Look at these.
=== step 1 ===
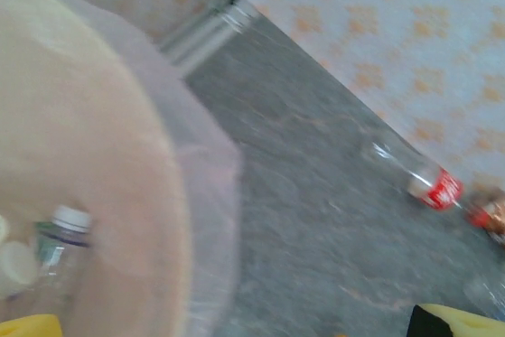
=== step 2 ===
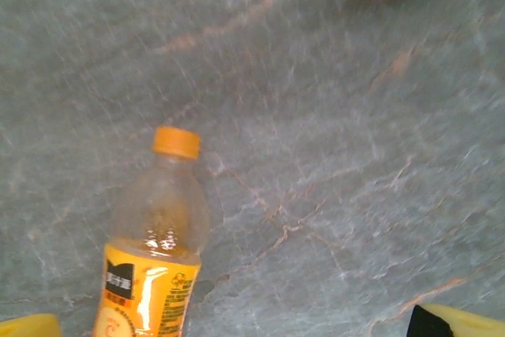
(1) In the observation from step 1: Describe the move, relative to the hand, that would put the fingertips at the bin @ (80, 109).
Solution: 79 millimetres left, 30 millimetres up and 113 millimetres forward, gripper frame.
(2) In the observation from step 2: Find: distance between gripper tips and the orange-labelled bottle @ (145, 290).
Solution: About 123 millimetres.
